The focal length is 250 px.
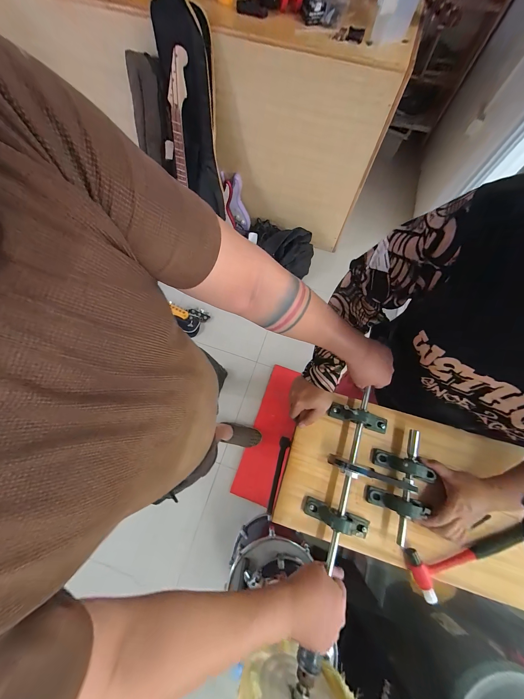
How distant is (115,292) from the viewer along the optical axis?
201 mm

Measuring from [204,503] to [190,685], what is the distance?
0.973 meters

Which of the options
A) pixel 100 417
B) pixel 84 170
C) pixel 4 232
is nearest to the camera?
pixel 4 232

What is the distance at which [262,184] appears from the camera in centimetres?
145.3

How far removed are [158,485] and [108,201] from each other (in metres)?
0.313

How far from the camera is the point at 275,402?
1444 millimetres

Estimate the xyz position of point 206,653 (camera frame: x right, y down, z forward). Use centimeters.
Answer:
(-6.8, 36.9, 30.4)

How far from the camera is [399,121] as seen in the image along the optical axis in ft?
5.997

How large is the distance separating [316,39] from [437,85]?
1.692 m

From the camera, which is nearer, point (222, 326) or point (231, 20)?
point (231, 20)

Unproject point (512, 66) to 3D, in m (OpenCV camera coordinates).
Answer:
(1.335, -1.504, 1.328)

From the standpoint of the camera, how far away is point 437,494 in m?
0.499

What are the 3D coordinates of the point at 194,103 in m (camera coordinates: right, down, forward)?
(-0.275, -1.001, 1.017)

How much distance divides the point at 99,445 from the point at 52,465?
0.035 metres

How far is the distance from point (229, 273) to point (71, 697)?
0.397 meters

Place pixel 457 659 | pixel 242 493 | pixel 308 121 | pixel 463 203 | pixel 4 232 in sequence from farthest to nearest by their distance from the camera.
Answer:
pixel 242 493 → pixel 308 121 → pixel 457 659 → pixel 463 203 → pixel 4 232

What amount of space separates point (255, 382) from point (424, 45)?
2.536 m

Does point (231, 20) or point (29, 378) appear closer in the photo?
point (29, 378)

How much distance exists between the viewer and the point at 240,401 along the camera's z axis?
4.769 feet

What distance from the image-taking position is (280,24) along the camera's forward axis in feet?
2.766

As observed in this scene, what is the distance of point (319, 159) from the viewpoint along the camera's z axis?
121.2 centimetres

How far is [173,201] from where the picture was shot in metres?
0.231
